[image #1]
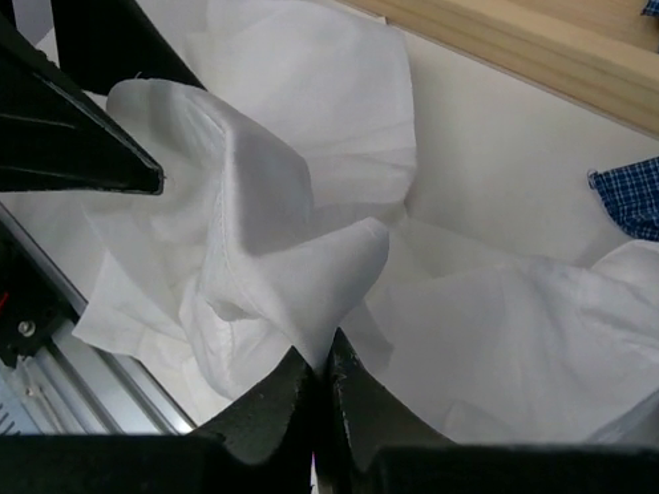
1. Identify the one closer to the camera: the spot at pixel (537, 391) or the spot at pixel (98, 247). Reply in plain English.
Between the spot at pixel (537, 391) and the spot at pixel (98, 247), the lens is nearest to the spot at pixel (537, 391).
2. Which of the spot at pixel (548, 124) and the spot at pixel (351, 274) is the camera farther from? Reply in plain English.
Looking at the spot at pixel (548, 124) and the spot at pixel (351, 274), the one further back is the spot at pixel (548, 124).
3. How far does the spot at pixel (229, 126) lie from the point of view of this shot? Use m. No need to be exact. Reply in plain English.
Seen from the camera, the spot at pixel (229, 126) lies at a depth of 0.17 m.
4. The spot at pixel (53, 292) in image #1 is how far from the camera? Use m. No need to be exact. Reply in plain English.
The depth at the spot at pixel (53, 292) in image #1 is 0.44 m.
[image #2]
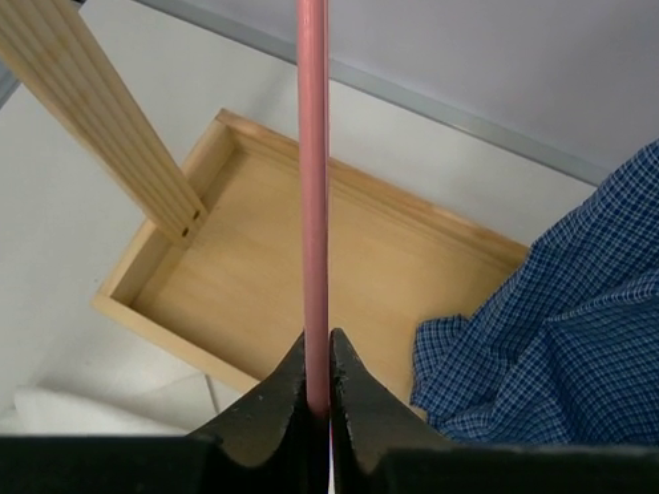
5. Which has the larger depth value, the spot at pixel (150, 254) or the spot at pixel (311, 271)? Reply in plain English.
Of the spot at pixel (150, 254) and the spot at pixel (311, 271), the more remote from the camera is the spot at pixel (150, 254).
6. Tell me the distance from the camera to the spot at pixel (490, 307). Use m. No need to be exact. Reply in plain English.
From the viewpoint of this photo, the spot at pixel (490, 307) is 0.45 m away.
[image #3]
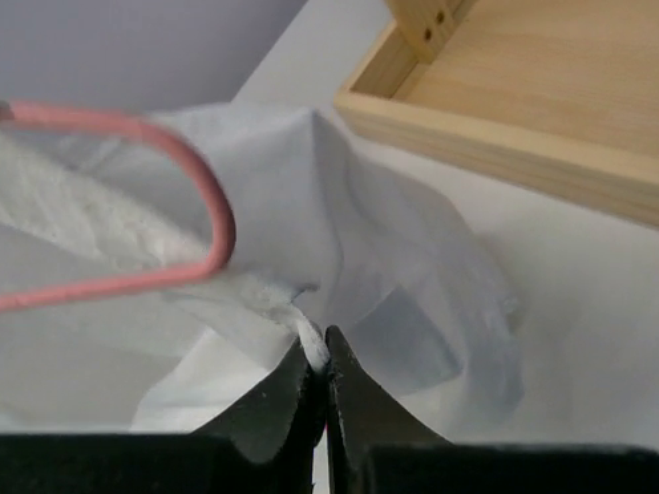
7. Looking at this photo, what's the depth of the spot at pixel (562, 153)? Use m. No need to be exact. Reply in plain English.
Seen from the camera, the spot at pixel (562, 153) lies at a depth of 0.32 m.
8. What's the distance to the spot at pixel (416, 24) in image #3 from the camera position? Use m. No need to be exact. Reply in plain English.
From the lens, the spot at pixel (416, 24) in image #3 is about 0.48 m away.
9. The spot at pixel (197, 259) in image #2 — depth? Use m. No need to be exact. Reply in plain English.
From the lens, the spot at pixel (197, 259) in image #2 is about 0.54 m away.
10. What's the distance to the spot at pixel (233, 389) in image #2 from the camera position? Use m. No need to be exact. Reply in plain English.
The distance between the lens and the spot at pixel (233, 389) in image #2 is 0.49 m.
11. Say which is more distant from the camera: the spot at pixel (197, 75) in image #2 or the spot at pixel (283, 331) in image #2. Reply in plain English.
For the spot at pixel (197, 75) in image #2 versus the spot at pixel (283, 331) in image #2, the deeper object is the spot at pixel (197, 75) in image #2.
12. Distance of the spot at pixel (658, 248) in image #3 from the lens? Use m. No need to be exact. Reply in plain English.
The camera sees the spot at pixel (658, 248) in image #3 at a depth of 0.31 m.
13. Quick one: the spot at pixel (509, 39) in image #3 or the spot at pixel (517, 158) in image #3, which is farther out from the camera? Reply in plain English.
Comparing how far the spot at pixel (517, 158) in image #3 and the spot at pixel (509, 39) in image #3 are from the camera, the farther is the spot at pixel (509, 39) in image #3.
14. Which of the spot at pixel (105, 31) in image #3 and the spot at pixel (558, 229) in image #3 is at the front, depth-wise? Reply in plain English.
Looking at the spot at pixel (105, 31) in image #3 and the spot at pixel (558, 229) in image #3, what sits nearer the lens is the spot at pixel (558, 229) in image #3.
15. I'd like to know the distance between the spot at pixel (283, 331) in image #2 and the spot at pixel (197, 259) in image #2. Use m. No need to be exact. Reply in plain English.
Measured point to point, the spot at pixel (283, 331) in image #2 and the spot at pixel (197, 259) in image #2 are 0.12 m apart.
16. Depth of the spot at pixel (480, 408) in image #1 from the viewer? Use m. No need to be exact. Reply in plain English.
Relative to the camera, the spot at pixel (480, 408) in image #1 sits at a depth of 0.28 m.
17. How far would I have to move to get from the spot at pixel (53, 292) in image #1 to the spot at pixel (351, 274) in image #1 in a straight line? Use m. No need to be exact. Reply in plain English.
Measured in 3D, the distance from the spot at pixel (53, 292) in image #1 to the spot at pixel (351, 274) in image #1 is 0.39 m.
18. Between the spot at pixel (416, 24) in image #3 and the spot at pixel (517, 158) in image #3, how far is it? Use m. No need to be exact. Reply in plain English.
The distance of the spot at pixel (517, 158) in image #3 from the spot at pixel (416, 24) in image #3 is about 0.20 m.
